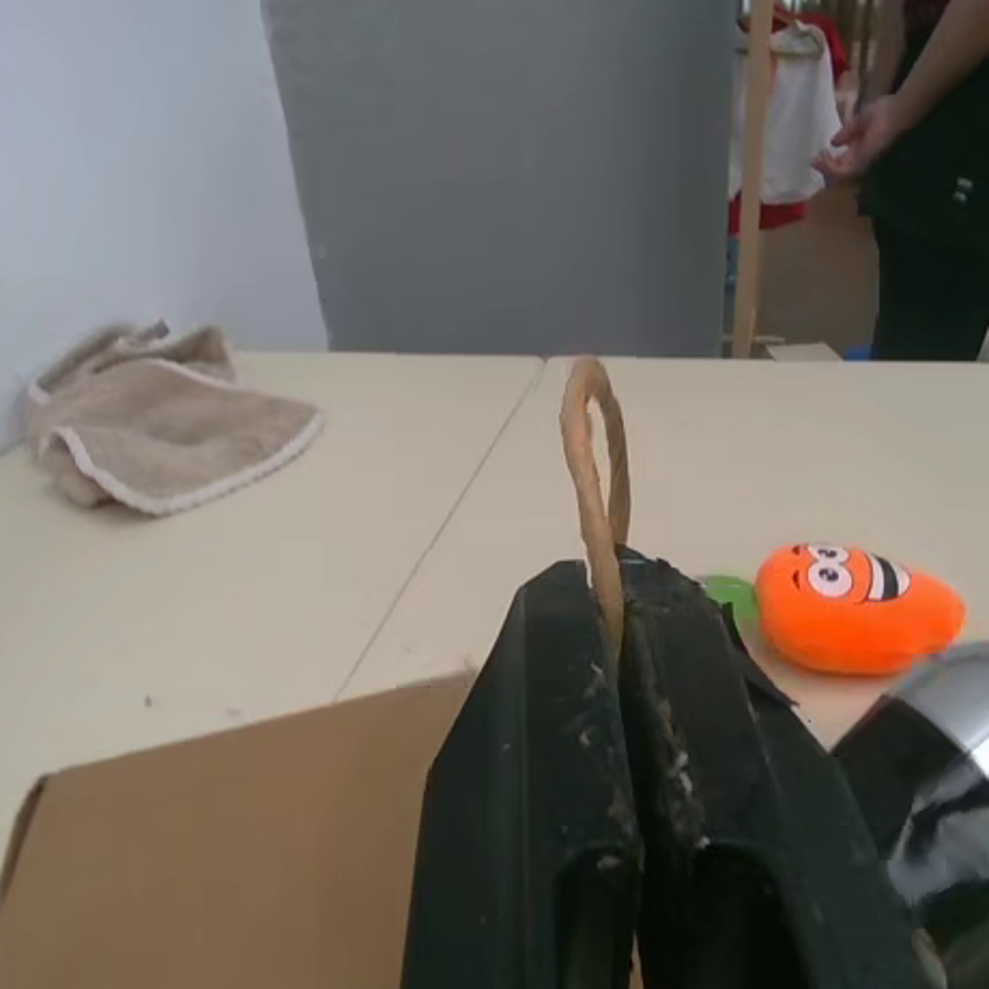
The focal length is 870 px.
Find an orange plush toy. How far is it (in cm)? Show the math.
Pixel: (846, 611)
Opposite edges: (758, 598), (961, 627)
Apparent span = √((961 - 758)² + (627 - 598)²) = 205 px
Real span ≈ 9.3 cm
Depth = focal length · real span / apparent span = 870 · 9.3 / 205 = 39.5 cm
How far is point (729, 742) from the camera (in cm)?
6.2
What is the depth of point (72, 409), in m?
0.704
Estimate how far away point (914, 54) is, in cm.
104.7
